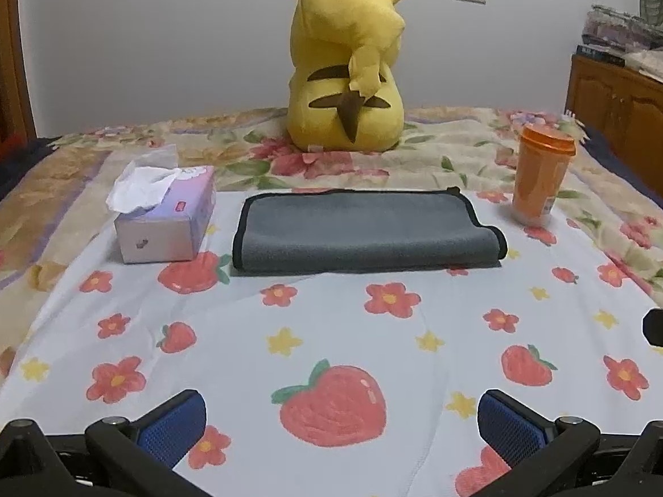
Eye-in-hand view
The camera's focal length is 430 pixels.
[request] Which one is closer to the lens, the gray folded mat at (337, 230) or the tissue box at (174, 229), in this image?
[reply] The nearer one is the tissue box.
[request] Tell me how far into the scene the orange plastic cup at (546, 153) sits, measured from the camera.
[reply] I'd say 0.478 metres.
